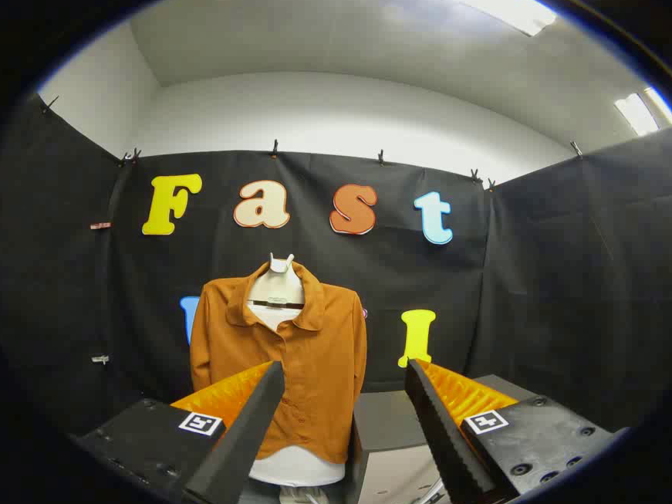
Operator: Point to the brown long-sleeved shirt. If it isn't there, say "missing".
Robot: column 292, row 356
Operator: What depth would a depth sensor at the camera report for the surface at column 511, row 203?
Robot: 1087 mm
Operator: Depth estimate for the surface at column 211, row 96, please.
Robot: 1239 mm
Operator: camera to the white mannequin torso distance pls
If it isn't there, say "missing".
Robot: 572 mm
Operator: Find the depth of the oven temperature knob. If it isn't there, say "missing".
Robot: missing
